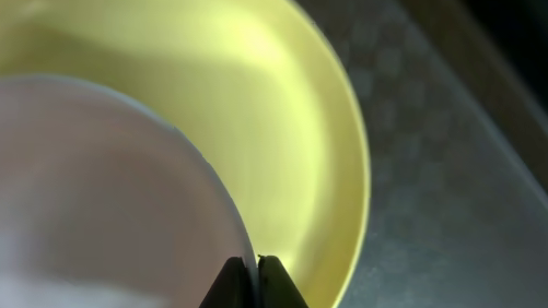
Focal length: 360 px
(1) Can the camera see the white bowl right now?
Solution: Yes
(2) Can you tell me whether point [502, 106] or point [139, 202] is closer to the camera?
Solution: point [139, 202]
(3) Locate the yellow-green plate and estimate the distance from the camera (mm).
Solution: [266, 83], 153 millimeters
(4) What's the depth of point [453, 18] in this frame? Measure in mm.
Solution: 169
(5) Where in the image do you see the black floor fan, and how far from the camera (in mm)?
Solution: Not in the image
